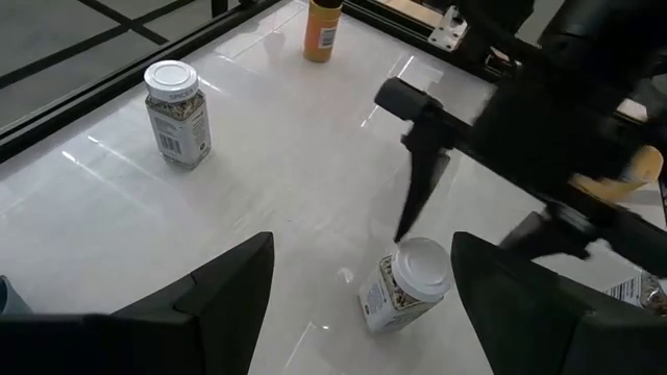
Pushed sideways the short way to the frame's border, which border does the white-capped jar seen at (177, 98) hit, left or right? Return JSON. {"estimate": "left"}
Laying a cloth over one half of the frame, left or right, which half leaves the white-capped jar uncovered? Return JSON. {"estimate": "right"}
